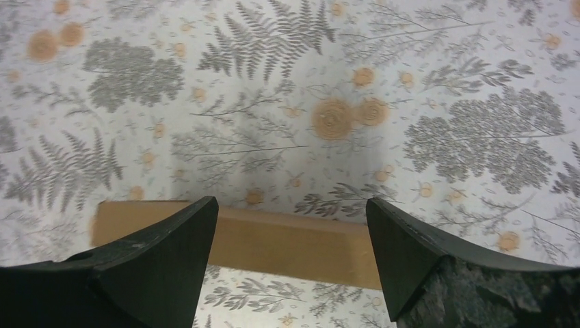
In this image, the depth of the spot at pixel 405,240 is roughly 4 in.
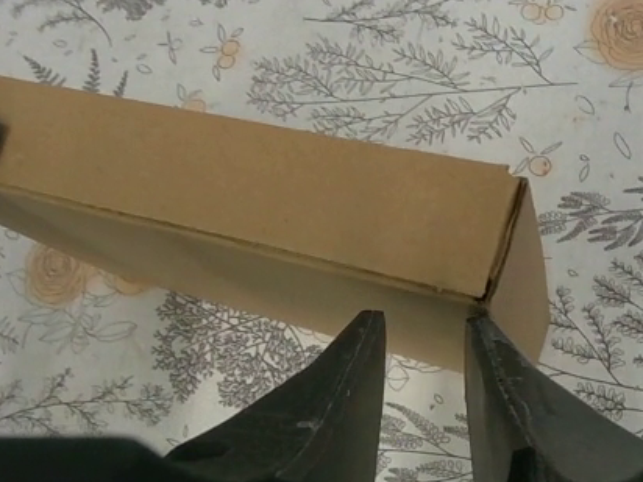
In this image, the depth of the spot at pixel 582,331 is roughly 10 in.
